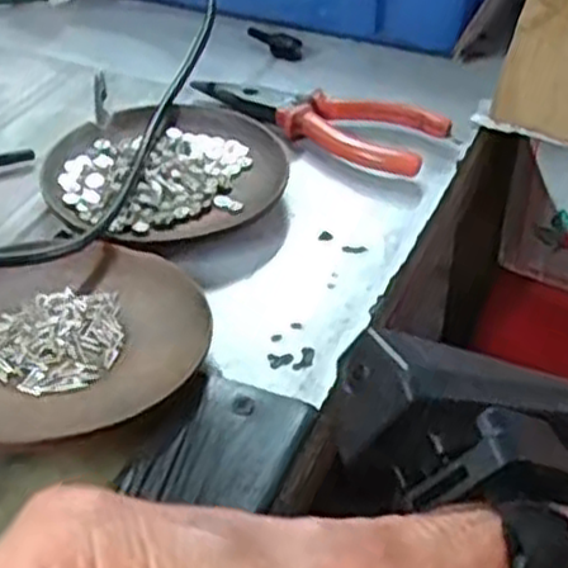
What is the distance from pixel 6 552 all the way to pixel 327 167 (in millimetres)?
325

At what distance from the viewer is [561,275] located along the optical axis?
1.934ft

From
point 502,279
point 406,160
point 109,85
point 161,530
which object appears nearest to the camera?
point 161,530

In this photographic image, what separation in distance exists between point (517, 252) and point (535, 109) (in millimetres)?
150

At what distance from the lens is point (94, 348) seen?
34.6 centimetres

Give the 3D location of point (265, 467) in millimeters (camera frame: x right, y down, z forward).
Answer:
(-6, 61, 302)

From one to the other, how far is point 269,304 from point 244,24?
0.269m

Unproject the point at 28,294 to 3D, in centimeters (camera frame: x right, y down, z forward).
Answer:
(-10.2, 0.4, 36.7)

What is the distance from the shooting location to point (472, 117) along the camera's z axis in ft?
1.621

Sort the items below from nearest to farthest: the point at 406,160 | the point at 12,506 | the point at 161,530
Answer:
1. the point at 161,530
2. the point at 12,506
3. the point at 406,160

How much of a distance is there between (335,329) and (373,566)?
195 millimetres

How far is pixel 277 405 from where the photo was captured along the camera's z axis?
0.320 m

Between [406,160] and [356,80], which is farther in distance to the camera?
[356,80]

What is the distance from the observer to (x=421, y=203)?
1.418ft

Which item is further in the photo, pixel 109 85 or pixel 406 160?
pixel 109 85

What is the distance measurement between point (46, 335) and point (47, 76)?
0.766 ft

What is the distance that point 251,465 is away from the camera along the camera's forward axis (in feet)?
0.992

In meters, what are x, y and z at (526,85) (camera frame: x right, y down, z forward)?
(0.130, -0.106, 0.471)

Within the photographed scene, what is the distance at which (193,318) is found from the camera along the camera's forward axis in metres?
0.353

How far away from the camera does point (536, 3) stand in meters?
0.466

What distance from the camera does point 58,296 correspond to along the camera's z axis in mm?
366

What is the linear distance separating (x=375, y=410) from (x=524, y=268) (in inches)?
15.89
